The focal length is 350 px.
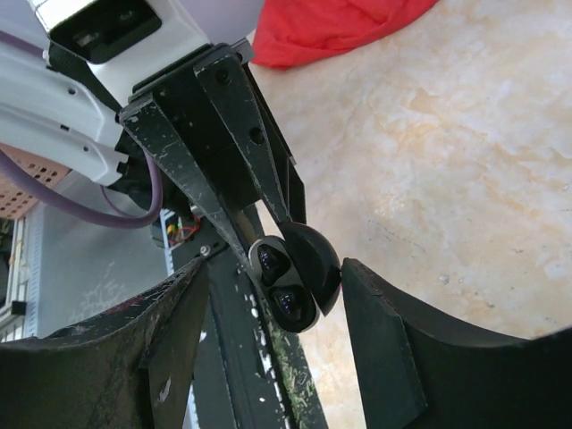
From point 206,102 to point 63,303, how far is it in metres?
0.610

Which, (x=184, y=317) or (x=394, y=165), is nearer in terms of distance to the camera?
(x=184, y=317)

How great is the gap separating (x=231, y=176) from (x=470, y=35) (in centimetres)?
35.0

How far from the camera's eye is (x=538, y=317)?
0.284 meters

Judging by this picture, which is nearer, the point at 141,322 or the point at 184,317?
the point at 141,322

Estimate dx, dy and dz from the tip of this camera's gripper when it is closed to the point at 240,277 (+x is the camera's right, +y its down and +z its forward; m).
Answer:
(-0.054, 0.057, 0.302)

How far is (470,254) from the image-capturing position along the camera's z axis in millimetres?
324

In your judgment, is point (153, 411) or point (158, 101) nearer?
point (153, 411)

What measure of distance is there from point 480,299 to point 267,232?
0.250 m

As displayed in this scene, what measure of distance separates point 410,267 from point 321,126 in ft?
0.718

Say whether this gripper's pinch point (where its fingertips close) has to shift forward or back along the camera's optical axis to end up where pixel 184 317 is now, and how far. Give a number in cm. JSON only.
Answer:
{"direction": "back", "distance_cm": 4.0}

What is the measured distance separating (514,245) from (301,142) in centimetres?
27.4

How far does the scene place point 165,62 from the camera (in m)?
0.179

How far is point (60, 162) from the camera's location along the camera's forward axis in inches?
14.65

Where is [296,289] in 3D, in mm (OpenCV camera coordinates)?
(5, 32, 158)

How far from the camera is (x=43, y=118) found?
13.42 inches

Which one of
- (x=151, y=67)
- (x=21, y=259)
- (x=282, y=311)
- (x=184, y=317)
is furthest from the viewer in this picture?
(x=21, y=259)

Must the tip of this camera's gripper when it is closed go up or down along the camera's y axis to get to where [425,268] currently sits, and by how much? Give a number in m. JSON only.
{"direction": "down", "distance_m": 0.030}

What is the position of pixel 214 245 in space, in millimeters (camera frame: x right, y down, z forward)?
(-99, 38, 483)

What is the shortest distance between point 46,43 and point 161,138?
0.588 ft

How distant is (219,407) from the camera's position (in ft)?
1.311

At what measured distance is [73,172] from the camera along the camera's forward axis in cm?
76.2

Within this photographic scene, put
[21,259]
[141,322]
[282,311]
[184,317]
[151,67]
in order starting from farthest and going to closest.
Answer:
1. [21,259]
2. [151,67]
3. [282,311]
4. [184,317]
5. [141,322]

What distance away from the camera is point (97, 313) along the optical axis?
56.7cm

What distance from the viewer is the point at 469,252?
32.5 centimetres

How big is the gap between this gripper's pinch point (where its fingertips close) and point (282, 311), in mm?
25

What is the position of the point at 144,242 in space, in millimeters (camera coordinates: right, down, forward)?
(-230, 41, 568)
